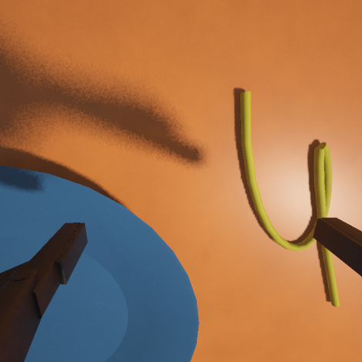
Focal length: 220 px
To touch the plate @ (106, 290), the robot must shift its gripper 61 millimetres left, 82 millimetres down and 46 millimetres forward.
